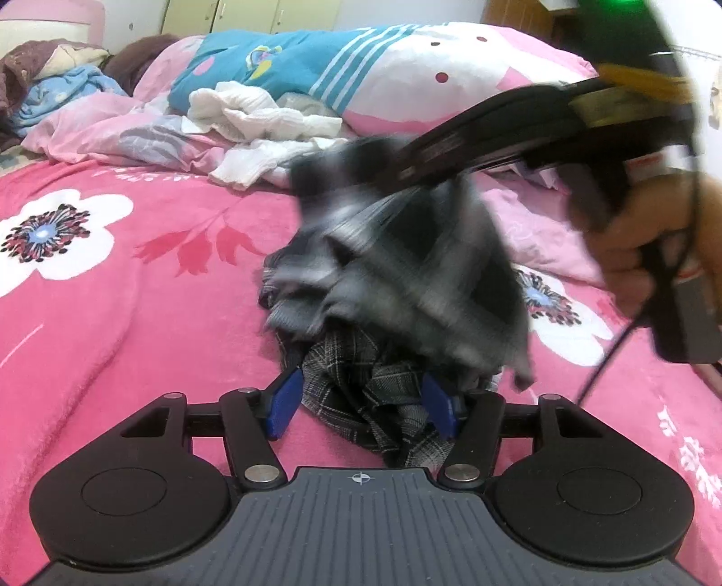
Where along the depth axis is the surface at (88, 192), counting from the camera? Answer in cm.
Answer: The depth is 33.7 cm.
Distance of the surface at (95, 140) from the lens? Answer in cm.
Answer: Roughly 43.2 cm.
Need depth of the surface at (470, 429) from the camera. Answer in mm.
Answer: That's 77 mm.
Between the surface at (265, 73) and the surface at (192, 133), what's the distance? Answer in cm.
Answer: Around 21.5 cm, point to point.
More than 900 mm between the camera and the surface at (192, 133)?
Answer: No
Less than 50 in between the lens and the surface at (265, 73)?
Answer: Yes
